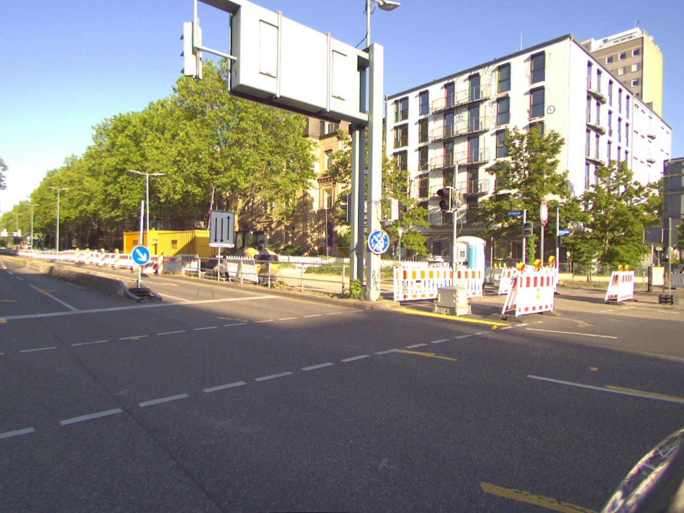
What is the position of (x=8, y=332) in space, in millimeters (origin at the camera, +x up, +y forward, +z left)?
(-1357, 7411, 6155)

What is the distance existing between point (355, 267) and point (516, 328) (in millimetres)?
4938

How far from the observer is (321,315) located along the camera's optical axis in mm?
9681

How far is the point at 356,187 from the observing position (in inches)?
482

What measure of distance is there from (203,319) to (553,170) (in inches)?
1223

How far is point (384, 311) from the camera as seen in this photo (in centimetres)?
1053

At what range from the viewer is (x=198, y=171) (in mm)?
46788

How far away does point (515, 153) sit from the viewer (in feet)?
123

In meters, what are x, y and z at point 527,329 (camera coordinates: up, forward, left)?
(-1.35, 8.49, -3.55)

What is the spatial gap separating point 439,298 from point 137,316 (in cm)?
729

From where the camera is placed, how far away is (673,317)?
35.9ft

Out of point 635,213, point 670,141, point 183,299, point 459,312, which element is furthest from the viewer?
point 670,141

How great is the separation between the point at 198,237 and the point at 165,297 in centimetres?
1143

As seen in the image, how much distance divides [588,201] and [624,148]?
1700cm

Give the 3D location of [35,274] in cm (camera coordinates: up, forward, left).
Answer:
(-98, 2252, 1711)

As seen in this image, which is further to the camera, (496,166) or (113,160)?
(113,160)

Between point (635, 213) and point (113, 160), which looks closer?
point (635, 213)

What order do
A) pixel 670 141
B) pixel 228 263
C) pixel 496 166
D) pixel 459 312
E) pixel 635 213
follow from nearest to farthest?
pixel 459 312 → pixel 228 263 → pixel 635 213 → pixel 496 166 → pixel 670 141

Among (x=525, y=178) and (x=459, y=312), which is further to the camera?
(x=525, y=178)

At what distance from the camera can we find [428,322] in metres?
8.97

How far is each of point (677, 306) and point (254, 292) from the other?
13584mm

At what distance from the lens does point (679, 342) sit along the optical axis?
773cm

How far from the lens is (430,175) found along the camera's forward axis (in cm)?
4354
